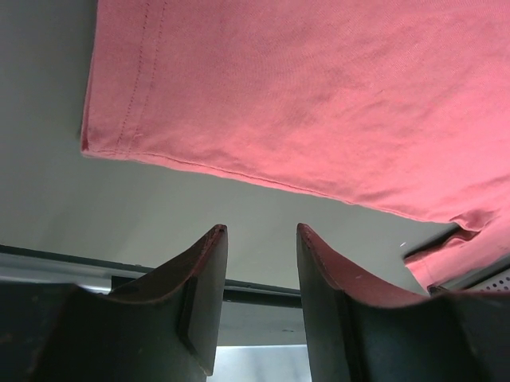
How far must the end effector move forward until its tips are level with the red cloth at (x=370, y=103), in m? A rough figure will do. Roughly 0.07 meters.
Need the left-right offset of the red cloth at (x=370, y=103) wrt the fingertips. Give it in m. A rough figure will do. 0.06 meters to the right.
